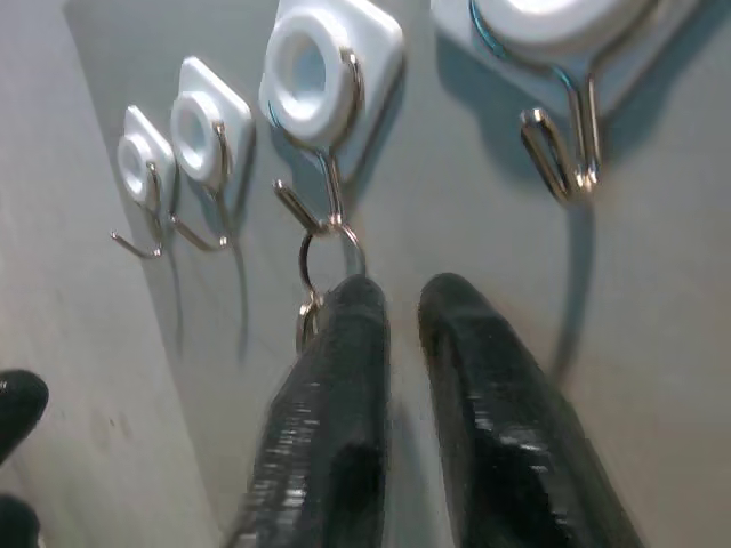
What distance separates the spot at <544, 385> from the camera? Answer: 7.1 centimeters.
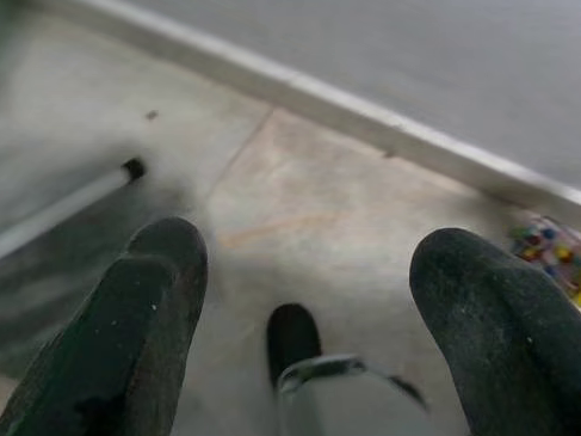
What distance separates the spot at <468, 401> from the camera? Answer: 8.3 centimeters.
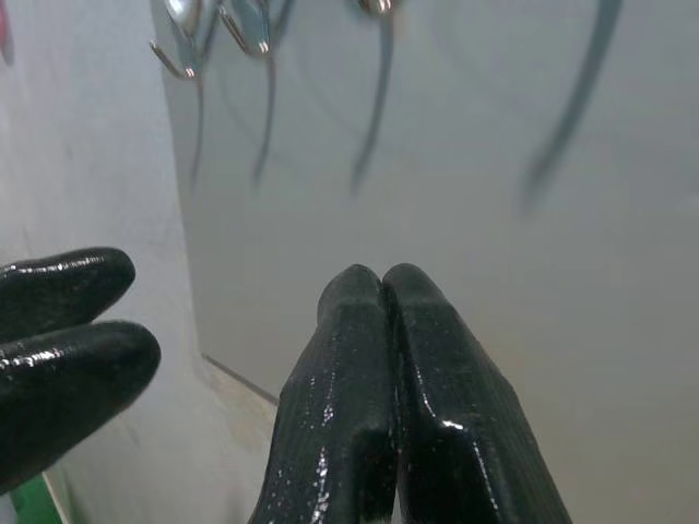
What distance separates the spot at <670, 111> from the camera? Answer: 8.7 centimeters.
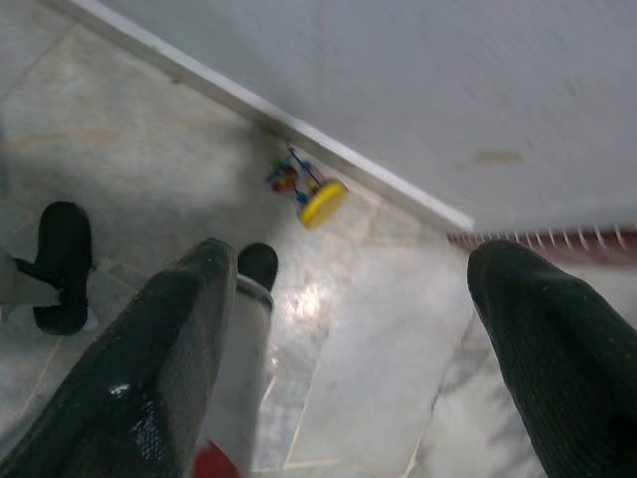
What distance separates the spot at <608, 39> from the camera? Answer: 18.9 centimeters.
